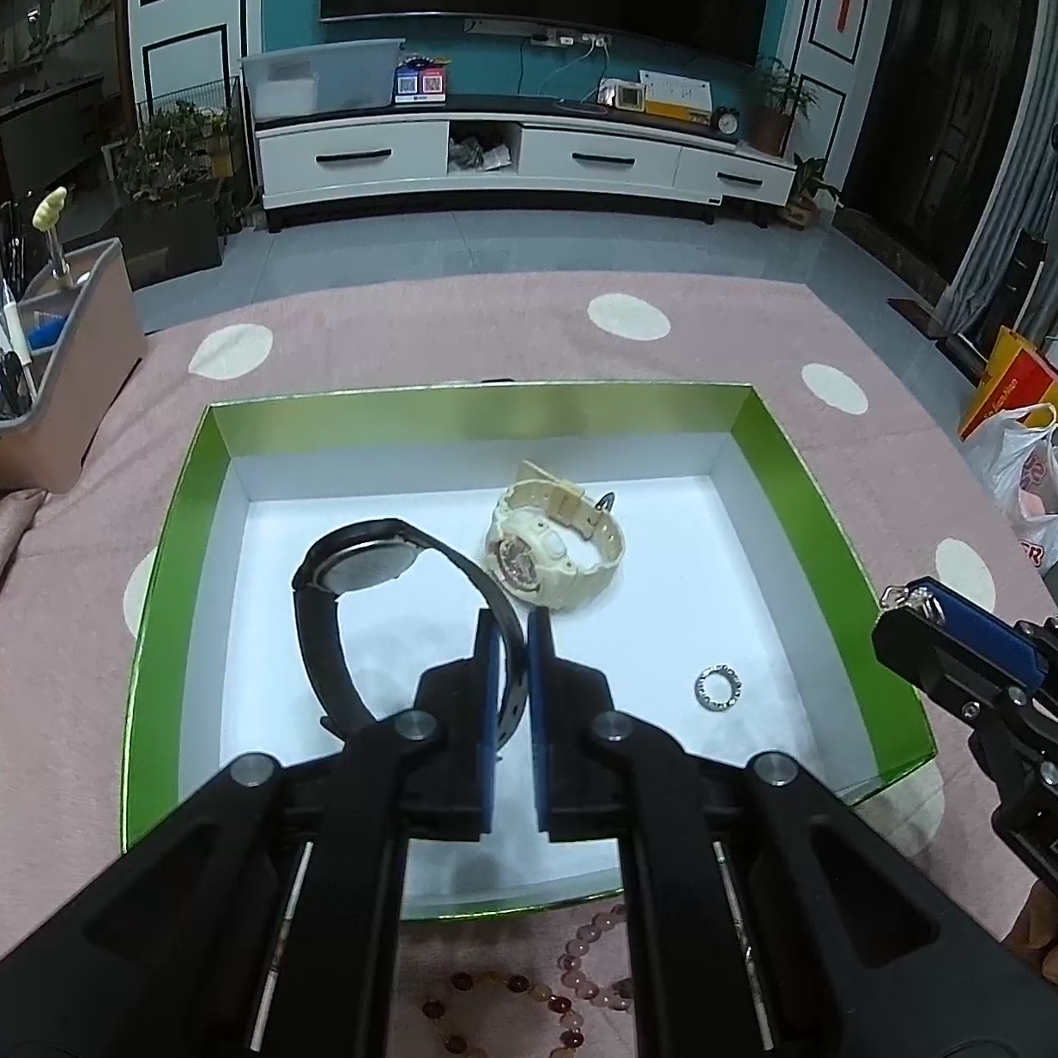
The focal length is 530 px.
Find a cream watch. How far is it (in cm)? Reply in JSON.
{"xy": [553, 545], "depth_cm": 21.8}
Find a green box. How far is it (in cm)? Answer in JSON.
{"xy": [166, 595], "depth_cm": 16.1}
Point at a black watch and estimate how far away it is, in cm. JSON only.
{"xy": [372, 565], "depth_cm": 13.2}
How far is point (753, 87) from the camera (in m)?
1.580
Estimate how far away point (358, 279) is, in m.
1.290
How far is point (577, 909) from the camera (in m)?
0.155
